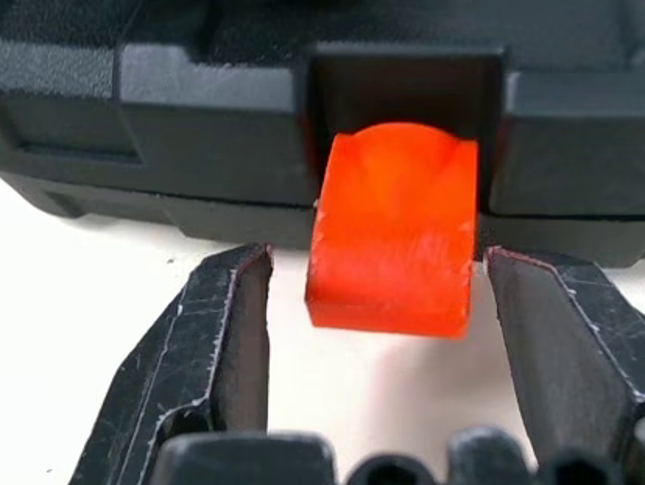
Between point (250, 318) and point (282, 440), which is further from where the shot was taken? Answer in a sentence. Point (250, 318) lies farther out.
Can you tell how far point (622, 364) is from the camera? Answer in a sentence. It's about 67 mm away.
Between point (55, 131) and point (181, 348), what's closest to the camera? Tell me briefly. point (181, 348)
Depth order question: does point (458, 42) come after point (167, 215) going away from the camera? No
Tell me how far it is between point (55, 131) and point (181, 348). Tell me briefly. Just about 84 mm.
